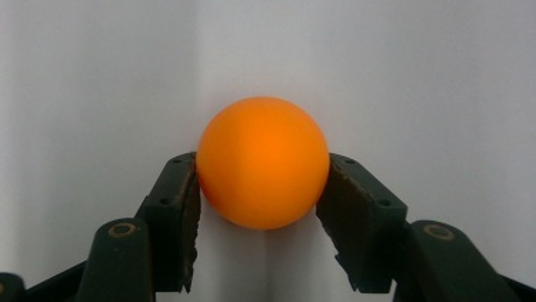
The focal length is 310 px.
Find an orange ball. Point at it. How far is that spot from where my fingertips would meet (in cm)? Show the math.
Where the fingertips would meet: at (259, 178), depth: about 11.4 cm
Orange ball: at (263, 153), depth: about 8.0 cm
Forward = object depth - fingertip depth = 8.0 - 11.4 = -3.4 cm
Right of the fingertips: about -0.2 cm
Down from the fingertips: about -0.8 cm
Total distance = sqrt(forward^2 + right^2 + down^2) = sqrt((-3.4)^2 + (-0.2)^2 + (-0.8)^2) = 3.5 cm
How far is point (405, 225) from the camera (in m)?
0.07
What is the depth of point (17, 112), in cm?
12.8
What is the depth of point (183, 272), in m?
0.07
